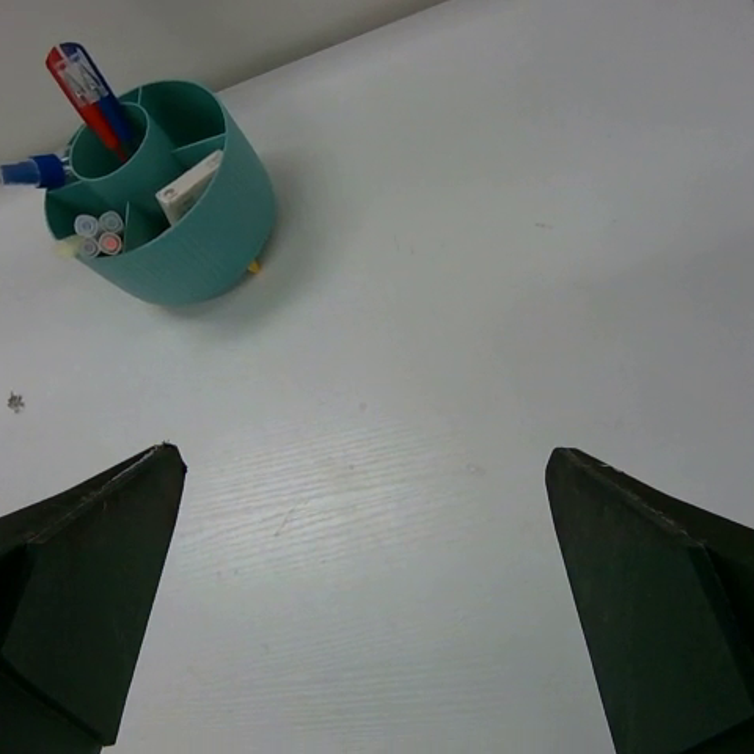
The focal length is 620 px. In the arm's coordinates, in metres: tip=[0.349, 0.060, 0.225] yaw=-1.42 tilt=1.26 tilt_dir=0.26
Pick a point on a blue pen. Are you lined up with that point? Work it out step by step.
Blue pen: at (109, 106)
Spot straight below the gripper: (492, 558)
Error right in the picture ≈ -0.209 m
Error up in the picture ≈ 0.278 m
Picture right, in the arm's axes = (cos(yaw), sin(yaw)) = (cos(-1.42), sin(-1.42)) = (0.150, -0.989)
Picture up, in the arm's axes = (-sin(yaw), cos(yaw)) = (0.989, 0.150)
Move = error right × picture right + error up × picture up = -0.209 × (0.150, -0.989) + 0.278 × (0.989, 0.150) = (0.244, 0.248) m
Goal = tip + move = (0.349, 0.060) + (0.244, 0.248) = (0.593, 0.308) m
Distance to move = √(0.244² + 0.248²) = 0.348 m
Lined up (within 0.02 m)? 0.348 ≥ 0.02, so no
